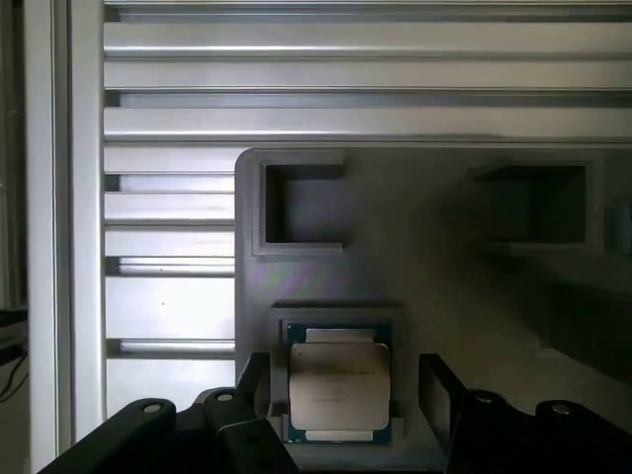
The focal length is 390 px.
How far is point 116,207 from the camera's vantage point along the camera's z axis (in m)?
0.184

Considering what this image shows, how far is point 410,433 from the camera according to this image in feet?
0.582

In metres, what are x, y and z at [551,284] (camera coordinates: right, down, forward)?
(0.107, 0.020, 0.175)

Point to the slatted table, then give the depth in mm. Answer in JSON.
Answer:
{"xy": [168, 306], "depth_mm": 184}

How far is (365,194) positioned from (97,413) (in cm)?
16.6

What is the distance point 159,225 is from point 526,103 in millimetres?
183

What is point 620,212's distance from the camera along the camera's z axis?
0.174 metres

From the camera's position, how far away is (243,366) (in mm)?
177

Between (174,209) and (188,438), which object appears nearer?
(188,438)

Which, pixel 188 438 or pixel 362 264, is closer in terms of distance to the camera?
pixel 188 438

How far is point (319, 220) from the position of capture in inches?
6.94

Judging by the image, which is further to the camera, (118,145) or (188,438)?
(118,145)

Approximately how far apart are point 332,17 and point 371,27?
0.019m

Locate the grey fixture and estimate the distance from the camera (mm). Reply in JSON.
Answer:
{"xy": [444, 296], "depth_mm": 176}

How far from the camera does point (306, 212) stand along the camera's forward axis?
0.177 meters

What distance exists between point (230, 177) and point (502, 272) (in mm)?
132

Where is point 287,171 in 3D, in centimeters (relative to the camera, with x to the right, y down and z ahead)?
(-1.1, -2.8, 15.3)

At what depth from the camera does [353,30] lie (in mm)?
180

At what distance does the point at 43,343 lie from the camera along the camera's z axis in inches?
7.22
